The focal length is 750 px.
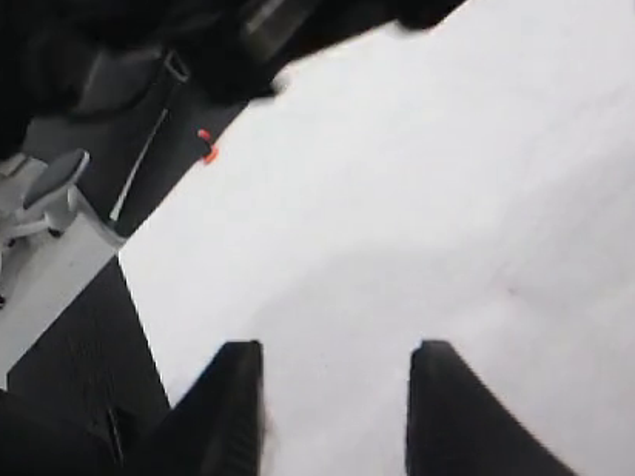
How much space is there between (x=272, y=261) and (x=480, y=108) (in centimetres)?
17.8

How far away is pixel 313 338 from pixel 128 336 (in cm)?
22.7

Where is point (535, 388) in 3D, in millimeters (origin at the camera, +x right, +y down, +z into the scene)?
(93, 64, 324)

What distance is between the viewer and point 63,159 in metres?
1.494

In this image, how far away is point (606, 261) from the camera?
335 mm

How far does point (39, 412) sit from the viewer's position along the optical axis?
498 millimetres

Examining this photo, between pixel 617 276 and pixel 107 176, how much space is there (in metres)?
1.539

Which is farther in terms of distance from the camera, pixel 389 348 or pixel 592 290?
pixel 389 348

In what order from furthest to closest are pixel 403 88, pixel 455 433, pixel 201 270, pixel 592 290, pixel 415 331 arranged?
pixel 201 270 > pixel 403 88 > pixel 415 331 > pixel 592 290 > pixel 455 433

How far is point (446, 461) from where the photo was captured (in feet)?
0.306

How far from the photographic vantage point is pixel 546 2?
47.6 cm

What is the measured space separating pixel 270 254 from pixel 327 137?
0.344 ft

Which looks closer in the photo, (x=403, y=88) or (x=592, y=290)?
(x=592, y=290)

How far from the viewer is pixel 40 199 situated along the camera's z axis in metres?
1.516

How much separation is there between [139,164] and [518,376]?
156.1 centimetres

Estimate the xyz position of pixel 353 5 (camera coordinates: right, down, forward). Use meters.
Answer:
(0.009, -0.056, 0.180)

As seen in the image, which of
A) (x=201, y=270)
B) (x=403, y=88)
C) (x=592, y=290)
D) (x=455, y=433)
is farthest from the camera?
(x=201, y=270)

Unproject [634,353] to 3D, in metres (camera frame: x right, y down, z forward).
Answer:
(0.126, 0.046, 0.302)

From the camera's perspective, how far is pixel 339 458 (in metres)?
0.381

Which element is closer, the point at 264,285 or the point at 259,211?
the point at 264,285

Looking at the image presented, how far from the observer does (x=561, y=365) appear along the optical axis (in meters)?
0.322

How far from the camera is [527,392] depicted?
32.6 cm

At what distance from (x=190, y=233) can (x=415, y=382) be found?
552 mm
